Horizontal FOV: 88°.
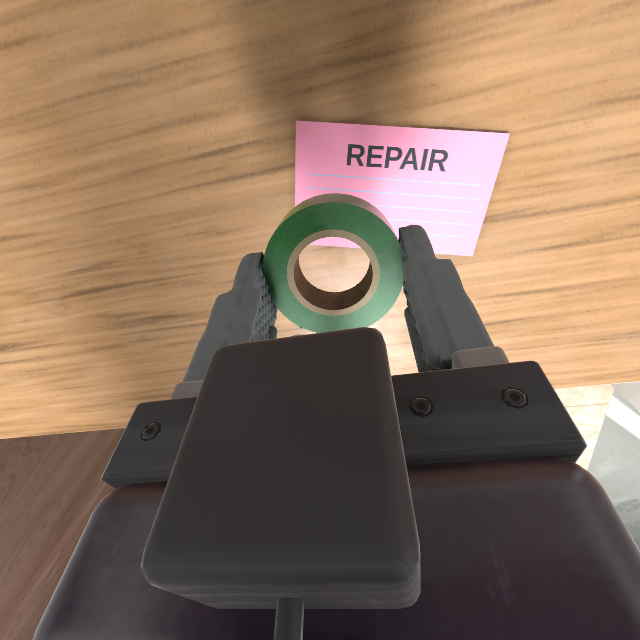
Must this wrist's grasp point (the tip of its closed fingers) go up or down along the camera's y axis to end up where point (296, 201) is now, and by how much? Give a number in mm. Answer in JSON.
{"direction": "up", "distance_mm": 54}

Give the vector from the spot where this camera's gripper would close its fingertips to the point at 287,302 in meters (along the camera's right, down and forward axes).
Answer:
(-0.022, 0.018, -0.003)

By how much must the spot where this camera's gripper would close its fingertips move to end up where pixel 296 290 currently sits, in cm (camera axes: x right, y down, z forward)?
(-1.7, 1.2, -0.6)

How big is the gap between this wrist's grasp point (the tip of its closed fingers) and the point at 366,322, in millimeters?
31

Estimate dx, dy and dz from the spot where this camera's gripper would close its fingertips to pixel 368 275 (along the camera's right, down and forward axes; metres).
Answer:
(0.017, 0.005, 0.001)

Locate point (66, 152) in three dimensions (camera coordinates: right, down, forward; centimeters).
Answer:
(-16.8, -11.1, 21.9)

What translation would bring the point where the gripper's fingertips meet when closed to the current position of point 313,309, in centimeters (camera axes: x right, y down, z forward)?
(-1.0, 2.1, -0.2)

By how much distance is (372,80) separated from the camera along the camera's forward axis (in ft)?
0.62

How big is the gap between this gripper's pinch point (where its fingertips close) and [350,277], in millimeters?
97

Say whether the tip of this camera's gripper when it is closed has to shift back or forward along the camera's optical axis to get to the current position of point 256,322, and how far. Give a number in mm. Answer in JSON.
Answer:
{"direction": "back", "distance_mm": 26}

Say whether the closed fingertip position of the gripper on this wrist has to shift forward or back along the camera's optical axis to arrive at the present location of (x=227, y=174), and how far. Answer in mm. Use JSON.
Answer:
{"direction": "forward", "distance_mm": 64}

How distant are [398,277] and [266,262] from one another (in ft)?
0.19

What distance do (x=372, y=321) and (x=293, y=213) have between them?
0.06 m

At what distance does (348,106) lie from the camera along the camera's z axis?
0.20 metres

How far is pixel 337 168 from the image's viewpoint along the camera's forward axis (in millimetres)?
211

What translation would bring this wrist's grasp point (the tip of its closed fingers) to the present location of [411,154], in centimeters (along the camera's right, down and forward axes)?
(5.0, -7.6, 4.8)

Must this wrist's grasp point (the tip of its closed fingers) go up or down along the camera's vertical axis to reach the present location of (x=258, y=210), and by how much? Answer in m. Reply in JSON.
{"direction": "up", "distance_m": 0.051}

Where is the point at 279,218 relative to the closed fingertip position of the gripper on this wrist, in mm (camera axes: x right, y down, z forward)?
(-35, -46, 76)

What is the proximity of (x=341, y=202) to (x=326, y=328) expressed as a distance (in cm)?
5.9

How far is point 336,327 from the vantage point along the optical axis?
0.16 meters
